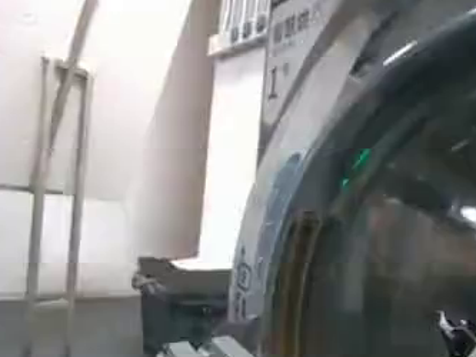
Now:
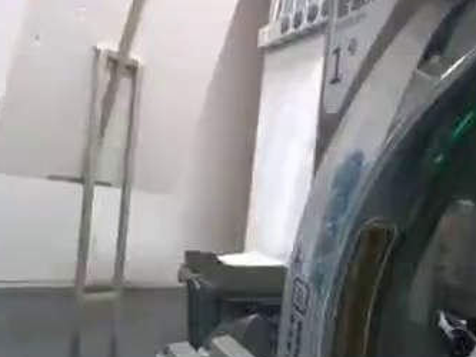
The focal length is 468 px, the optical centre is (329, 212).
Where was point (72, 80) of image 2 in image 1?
[20, 89]
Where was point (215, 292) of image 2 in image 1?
[169, 296]
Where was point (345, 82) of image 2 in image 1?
[280, 97]
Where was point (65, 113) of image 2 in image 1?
[13, 121]
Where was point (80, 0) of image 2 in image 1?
[28, 9]
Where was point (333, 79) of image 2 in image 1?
[271, 94]
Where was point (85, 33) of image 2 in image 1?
[33, 43]
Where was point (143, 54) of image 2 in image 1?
[93, 65]
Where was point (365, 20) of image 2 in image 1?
[295, 46]
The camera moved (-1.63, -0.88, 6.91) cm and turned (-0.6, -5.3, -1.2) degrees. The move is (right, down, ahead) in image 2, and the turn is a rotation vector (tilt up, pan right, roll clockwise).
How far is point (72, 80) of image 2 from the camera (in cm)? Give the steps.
Same point in image 1: (20, 89)
Lens distortion: too large to triangulate
Depth ≈ 128.5 cm
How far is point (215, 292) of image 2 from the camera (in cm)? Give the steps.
Same point in image 1: (169, 296)
Lens distortion: small
Without the rotation = (169, 296) rotated by (0.6, 5.3, 1.2) degrees = (215, 286)
Parallax in y = 286 - 292 = -6 px, too small to triangulate
Depth ≈ 158.4 cm
